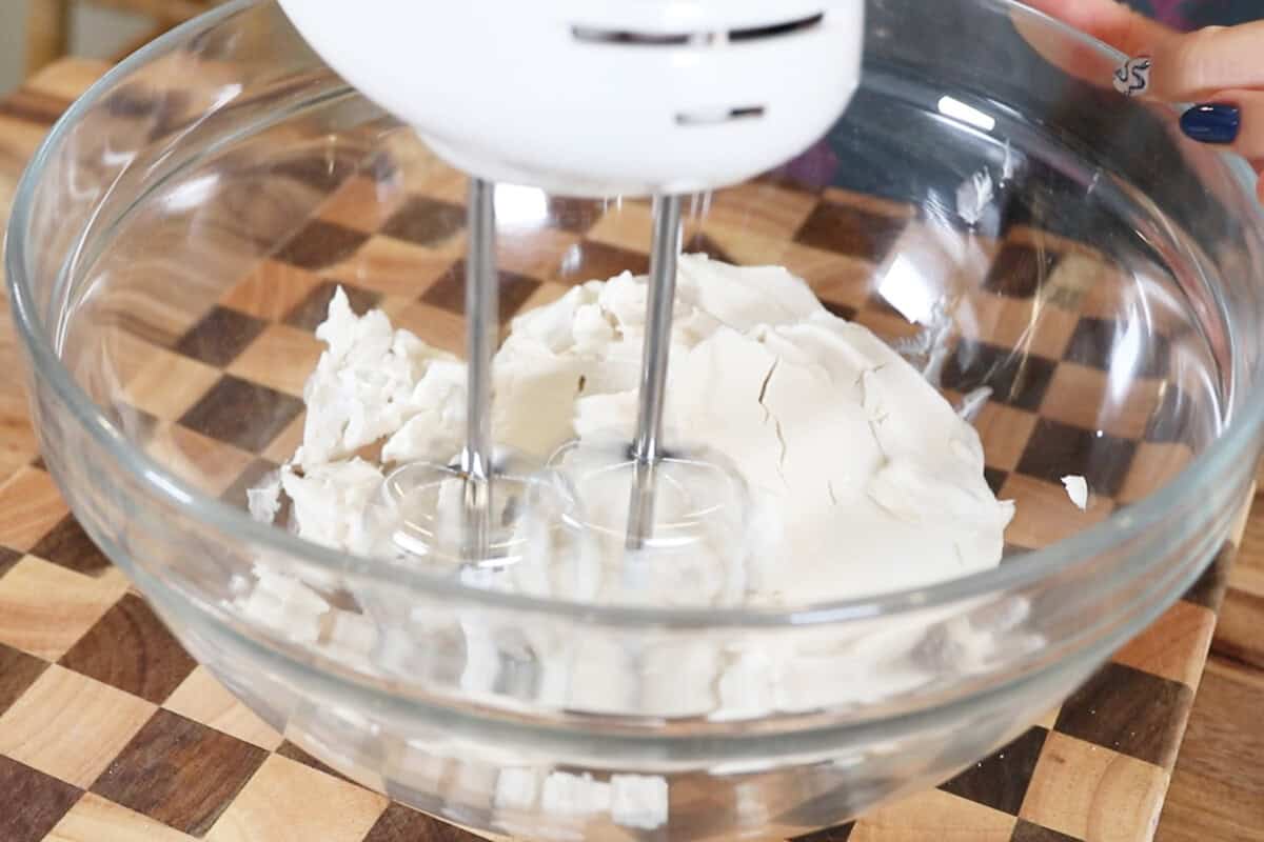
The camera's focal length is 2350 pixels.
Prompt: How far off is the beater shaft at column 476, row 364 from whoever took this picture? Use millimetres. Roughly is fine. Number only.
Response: 489

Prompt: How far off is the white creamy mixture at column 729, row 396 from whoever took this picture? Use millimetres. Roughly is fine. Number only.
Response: 544

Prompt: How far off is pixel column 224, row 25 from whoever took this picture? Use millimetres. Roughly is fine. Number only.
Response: 536

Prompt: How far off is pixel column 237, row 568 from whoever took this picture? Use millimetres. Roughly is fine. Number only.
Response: 415

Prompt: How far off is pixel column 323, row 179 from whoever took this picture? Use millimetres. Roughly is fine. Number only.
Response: 580

